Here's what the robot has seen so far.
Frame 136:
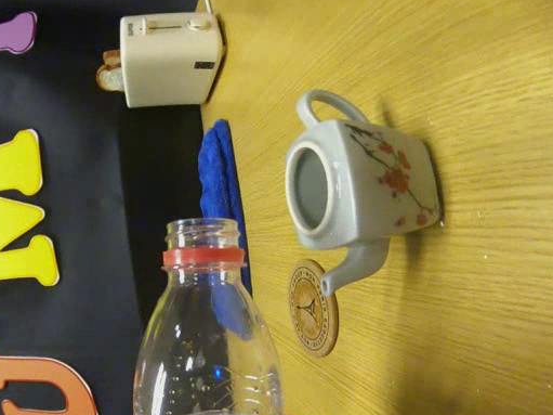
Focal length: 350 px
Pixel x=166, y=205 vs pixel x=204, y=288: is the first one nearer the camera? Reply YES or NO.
NO.
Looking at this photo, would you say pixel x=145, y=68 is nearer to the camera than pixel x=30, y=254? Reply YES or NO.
YES.
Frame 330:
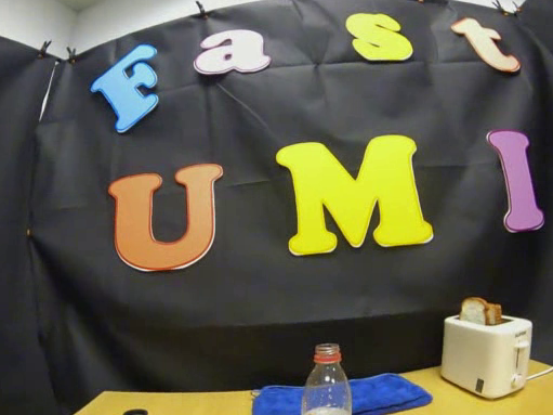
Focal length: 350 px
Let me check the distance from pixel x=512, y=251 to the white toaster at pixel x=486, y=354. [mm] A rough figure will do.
350
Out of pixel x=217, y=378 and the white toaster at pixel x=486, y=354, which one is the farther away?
pixel x=217, y=378
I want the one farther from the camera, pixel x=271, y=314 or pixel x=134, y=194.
pixel x=134, y=194
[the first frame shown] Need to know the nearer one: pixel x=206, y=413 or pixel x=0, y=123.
pixel x=206, y=413
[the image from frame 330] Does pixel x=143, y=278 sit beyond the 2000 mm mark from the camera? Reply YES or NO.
NO.
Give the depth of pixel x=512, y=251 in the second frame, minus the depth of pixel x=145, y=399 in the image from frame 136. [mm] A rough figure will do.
641
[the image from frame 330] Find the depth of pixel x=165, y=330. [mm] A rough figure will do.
710
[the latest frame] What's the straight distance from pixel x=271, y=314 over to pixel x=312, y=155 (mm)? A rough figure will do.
422
